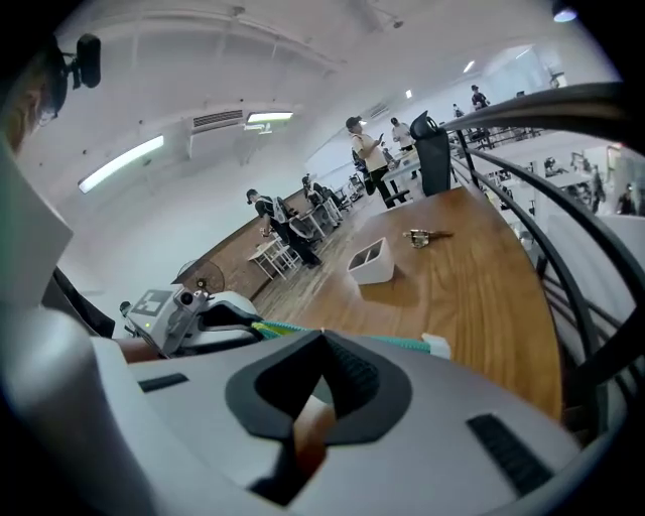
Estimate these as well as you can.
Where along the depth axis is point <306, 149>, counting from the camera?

Approx. 4.06m

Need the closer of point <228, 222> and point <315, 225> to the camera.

Point <228, 222>

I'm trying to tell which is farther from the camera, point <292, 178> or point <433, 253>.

Point <292, 178>

